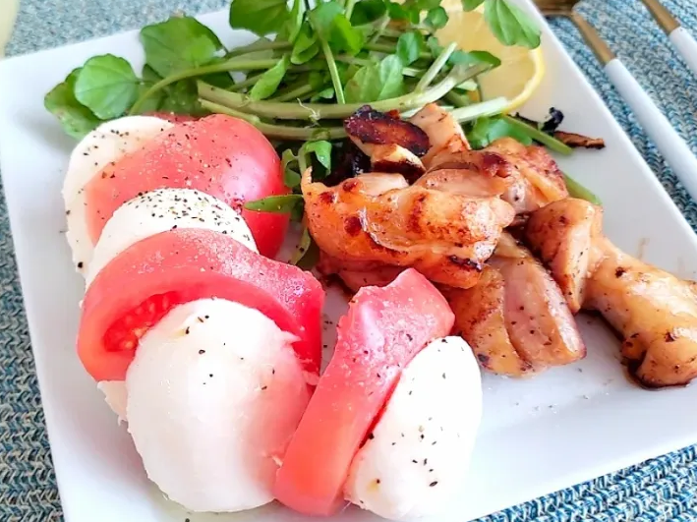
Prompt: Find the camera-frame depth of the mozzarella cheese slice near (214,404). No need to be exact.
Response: 14 inches

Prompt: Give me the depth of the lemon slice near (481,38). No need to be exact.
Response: 19 inches

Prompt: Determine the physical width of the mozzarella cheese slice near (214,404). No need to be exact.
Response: 2 inches

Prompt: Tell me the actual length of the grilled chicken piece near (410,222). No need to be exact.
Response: 2 inches

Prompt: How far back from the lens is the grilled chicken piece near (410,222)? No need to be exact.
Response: 16 inches

